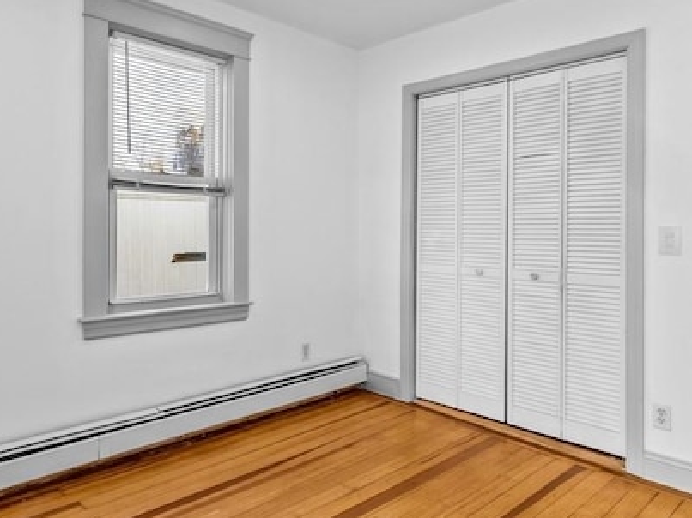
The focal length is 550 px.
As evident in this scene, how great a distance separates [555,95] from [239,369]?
2.52 m

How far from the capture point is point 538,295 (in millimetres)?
3444

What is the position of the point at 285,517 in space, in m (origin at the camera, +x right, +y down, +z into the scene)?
(-0.27, 1.13, 2.42)

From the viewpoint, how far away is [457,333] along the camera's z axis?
386 cm

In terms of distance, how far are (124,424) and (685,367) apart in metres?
2.80

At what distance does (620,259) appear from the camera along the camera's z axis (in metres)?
3.11

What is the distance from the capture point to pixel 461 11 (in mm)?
3574

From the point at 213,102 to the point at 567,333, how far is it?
252 centimetres

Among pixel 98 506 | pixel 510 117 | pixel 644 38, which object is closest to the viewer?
pixel 98 506

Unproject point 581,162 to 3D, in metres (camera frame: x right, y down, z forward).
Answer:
(1.29, -0.54, 3.23)

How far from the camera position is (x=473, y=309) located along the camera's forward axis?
149 inches

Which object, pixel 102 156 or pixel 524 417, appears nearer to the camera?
pixel 102 156

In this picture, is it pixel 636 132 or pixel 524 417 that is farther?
pixel 524 417

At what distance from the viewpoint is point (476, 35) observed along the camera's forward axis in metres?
3.62

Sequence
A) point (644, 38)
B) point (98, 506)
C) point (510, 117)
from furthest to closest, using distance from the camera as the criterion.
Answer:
point (510, 117) → point (644, 38) → point (98, 506)

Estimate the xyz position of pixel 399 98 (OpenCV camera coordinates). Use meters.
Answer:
(0.37, -1.16, 4.04)

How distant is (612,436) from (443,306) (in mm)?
1250

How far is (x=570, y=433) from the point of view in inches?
131

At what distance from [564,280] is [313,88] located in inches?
82.5

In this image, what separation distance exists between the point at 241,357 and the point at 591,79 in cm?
261

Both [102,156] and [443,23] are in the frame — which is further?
[443,23]

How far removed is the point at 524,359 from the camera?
3.52 meters

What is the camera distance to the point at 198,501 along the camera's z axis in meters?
2.51
